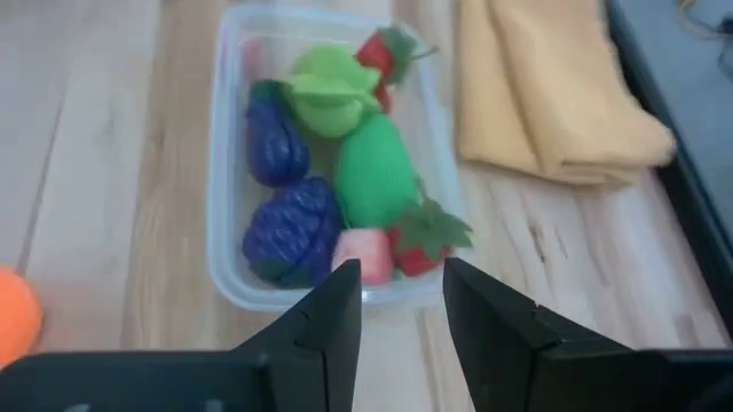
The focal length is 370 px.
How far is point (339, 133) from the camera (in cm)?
20.9
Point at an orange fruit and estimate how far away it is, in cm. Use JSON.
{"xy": [21, 316], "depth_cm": 15.0}
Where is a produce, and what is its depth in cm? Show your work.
Pixel: (372, 173)
Edges: (335, 182), (410, 163)
Size in pixels = √((410 - 335)² + (182 - 163)²) = 77 px
Actual size ≈ 4.2 cm
Depth = focal length × actual size / size in pixels = 370 × 4.2 / 77 = 20.2 cm
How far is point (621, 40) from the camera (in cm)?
35.7
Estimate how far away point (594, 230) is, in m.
0.281
